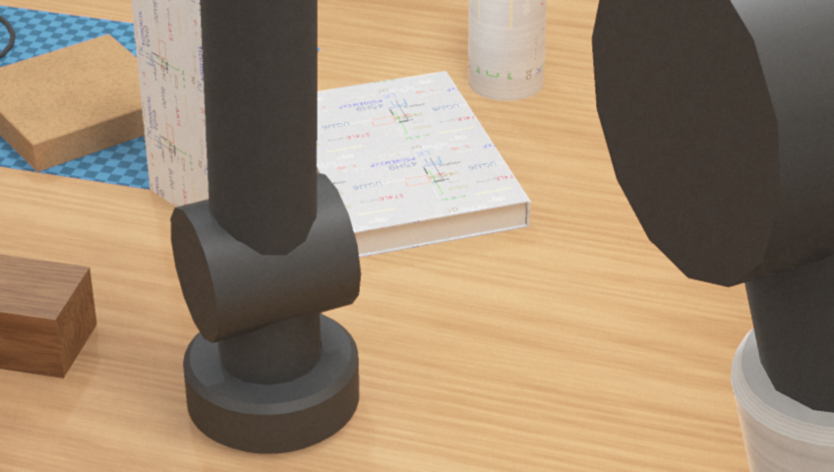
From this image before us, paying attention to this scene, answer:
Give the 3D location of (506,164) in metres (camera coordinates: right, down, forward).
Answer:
(0.058, -0.046, 1.236)

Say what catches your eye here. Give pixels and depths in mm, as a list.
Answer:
- book [414,164]: 1234 mm

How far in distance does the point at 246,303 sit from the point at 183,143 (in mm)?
240

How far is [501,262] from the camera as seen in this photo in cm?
117.9

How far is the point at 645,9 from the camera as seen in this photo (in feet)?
1.301

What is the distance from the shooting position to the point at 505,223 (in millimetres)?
1206

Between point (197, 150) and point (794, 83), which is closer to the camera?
point (794, 83)

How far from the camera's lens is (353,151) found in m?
1.248

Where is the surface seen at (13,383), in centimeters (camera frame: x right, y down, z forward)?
(-22.9, 8.4, 108.3)

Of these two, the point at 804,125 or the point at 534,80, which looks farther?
the point at 534,80

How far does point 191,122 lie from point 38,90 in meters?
0.186

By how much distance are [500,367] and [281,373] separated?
13.9cm

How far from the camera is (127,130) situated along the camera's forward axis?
1.292 meters

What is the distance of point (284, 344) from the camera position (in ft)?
3.324

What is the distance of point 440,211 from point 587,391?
0.174 m

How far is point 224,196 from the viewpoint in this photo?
3.147 feet

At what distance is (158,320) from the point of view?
1.132m

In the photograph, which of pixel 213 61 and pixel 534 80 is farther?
pixel 534 80
